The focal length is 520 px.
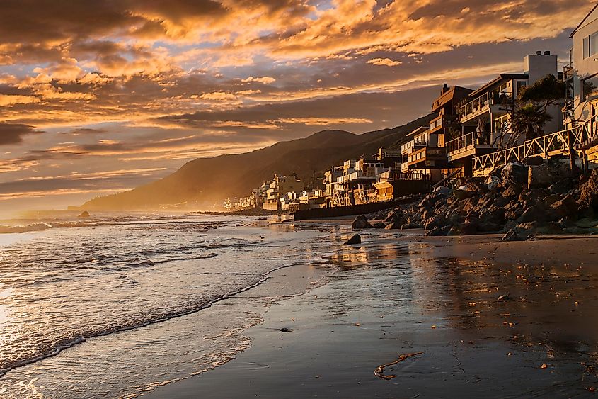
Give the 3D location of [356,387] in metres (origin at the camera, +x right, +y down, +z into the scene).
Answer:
(0.56, 1.83, 5.06)

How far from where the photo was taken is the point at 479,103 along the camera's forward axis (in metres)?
56.5

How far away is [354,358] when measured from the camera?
20.2ft

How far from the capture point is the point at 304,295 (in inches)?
451

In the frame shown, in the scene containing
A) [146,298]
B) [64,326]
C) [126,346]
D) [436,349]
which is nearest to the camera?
[436,349]

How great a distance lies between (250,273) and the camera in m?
16.2

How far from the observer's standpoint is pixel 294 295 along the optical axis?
11.6 metres

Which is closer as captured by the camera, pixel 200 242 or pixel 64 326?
pixel 64 326

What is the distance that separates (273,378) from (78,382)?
2.25 metres

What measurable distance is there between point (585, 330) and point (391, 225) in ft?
97.3

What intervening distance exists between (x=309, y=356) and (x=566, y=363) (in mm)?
2841

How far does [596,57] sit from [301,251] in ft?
87.1

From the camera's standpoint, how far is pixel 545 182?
26.8 m

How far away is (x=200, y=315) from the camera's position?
9734 millimetres

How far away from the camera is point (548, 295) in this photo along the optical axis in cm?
905

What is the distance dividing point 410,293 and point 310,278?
4.24m

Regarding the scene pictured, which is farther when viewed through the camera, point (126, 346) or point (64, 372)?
point (126, 346)

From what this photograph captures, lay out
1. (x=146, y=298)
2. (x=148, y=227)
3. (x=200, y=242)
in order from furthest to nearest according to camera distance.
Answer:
(x=148, y=227), (x=200, y=242), (x=146, y=298)

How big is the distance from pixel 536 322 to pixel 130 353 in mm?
5637

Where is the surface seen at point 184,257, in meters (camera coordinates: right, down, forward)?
(-5.17, 2.62, 23.34)

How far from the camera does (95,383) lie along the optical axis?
5762 millimetres

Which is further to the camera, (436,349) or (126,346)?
(126,346)

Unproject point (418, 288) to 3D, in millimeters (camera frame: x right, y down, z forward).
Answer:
(2568, 1915, 11109)
